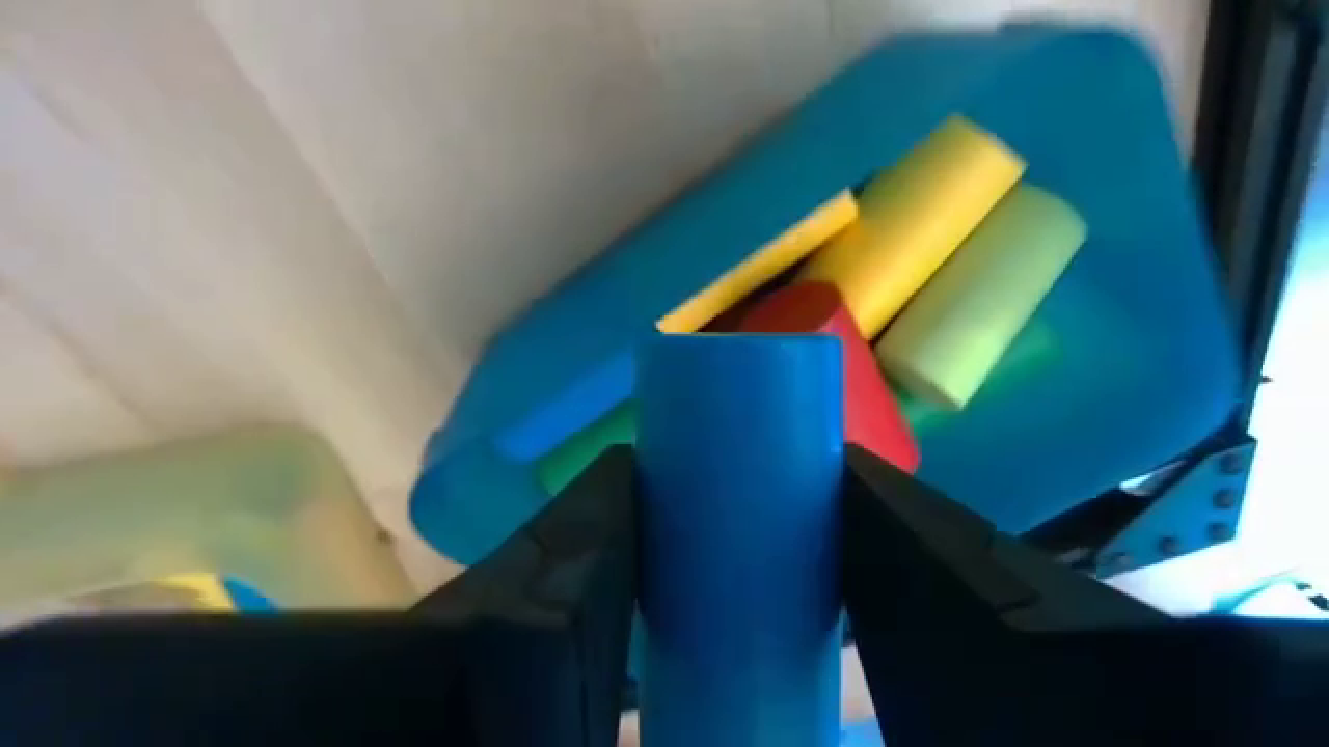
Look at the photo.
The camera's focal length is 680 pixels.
The depth at the plain cylinder at (740,397) is 84 mm.
The longest side of the yellow cylinder at (943,343) is approximately 66 mm.
The breadth of the yellow cylinder at (943,343) is about 27 mm.
The direct distance between the yellow cylinder at (943,343) and the plain cylinder at (740,397) works out to 118 mm.
